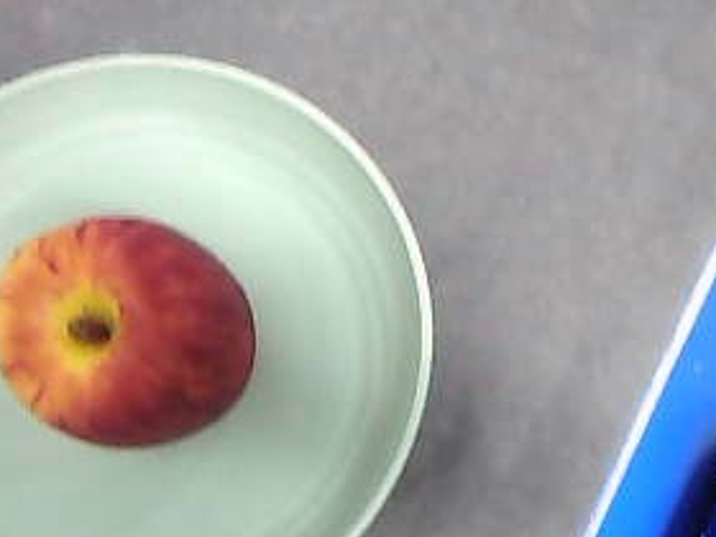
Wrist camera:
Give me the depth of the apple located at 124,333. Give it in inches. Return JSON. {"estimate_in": 13.4}
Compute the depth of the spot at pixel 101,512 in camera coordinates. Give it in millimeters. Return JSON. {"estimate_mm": 388}
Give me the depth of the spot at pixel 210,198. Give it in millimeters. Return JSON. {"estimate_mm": 414}
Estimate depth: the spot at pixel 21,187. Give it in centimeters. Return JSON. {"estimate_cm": 42.4}
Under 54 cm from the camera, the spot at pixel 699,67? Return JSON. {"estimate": true}
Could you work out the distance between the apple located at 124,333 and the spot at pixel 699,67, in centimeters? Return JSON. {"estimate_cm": 21.1}
